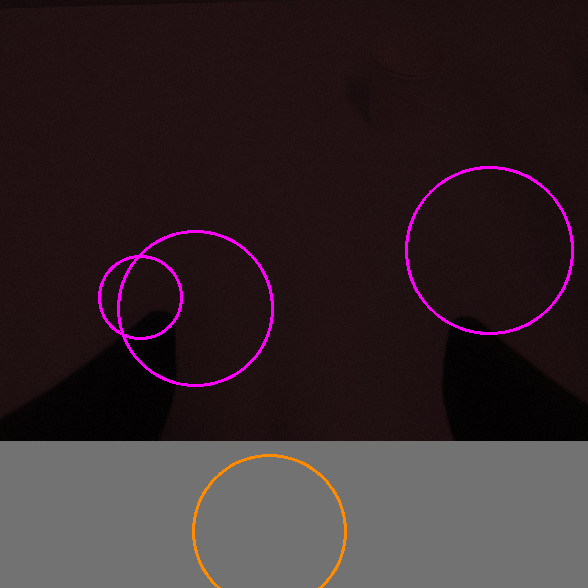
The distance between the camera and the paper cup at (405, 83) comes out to 17 inches.
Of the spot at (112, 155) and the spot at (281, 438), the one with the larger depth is the spot at (112, 155).
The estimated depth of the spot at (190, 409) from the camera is 13 inches.
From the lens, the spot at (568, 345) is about 14 inches away.
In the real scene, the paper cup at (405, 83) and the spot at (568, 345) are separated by 10 inches, point to point.
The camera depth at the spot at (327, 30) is 25 inches.
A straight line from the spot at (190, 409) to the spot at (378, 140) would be 12 inches long.
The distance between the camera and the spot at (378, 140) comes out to 20 inches.
